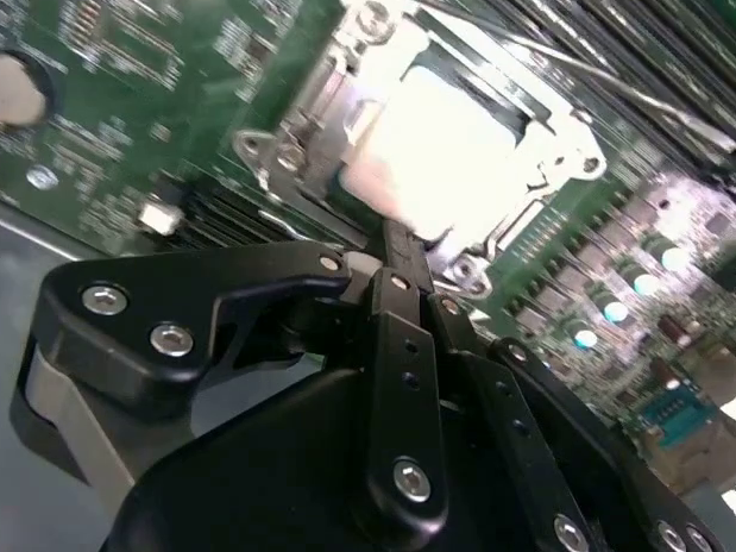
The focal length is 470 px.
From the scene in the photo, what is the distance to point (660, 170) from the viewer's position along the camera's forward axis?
0.156 metres

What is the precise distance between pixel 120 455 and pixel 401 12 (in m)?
0.124

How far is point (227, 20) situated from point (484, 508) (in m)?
0.137

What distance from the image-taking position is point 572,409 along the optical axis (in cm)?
10.5

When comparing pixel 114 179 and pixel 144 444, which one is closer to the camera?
pixel 144 444

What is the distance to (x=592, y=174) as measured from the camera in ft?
0.508

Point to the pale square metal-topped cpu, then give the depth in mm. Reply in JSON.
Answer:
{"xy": [440, 139], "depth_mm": 141}

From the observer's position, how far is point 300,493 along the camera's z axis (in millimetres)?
62

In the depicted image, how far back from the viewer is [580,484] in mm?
95

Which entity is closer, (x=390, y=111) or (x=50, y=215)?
(x=390, y=111)

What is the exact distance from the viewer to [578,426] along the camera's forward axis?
99 mm

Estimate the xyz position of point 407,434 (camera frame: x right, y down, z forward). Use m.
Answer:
(0.006, 0.024, 0.070)

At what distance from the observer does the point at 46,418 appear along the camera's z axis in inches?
2.89

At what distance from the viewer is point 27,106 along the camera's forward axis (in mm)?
137

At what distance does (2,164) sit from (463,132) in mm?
149

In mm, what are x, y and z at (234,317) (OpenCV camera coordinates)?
(-25, 8, 89)

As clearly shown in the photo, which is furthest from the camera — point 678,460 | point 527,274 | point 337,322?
point 678,460
